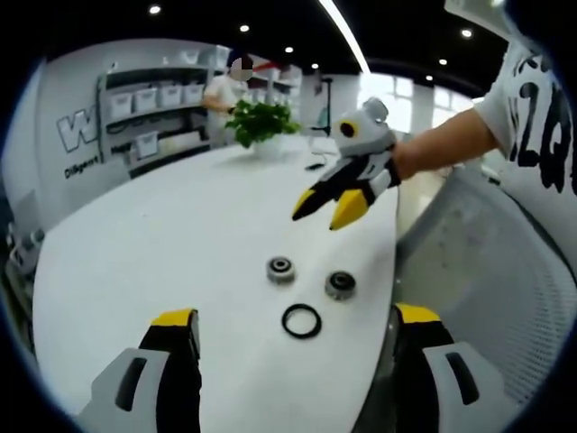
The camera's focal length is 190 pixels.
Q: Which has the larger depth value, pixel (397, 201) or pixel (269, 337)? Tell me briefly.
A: Pixel (397, 201) is the farther one.
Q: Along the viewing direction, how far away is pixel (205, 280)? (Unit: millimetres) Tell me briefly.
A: It's about 255 mm away.
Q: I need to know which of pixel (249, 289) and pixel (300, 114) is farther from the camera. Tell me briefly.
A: Pixel (300, 114) is further.
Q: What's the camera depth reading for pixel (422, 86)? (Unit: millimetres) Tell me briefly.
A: Depth: 2967 mm.
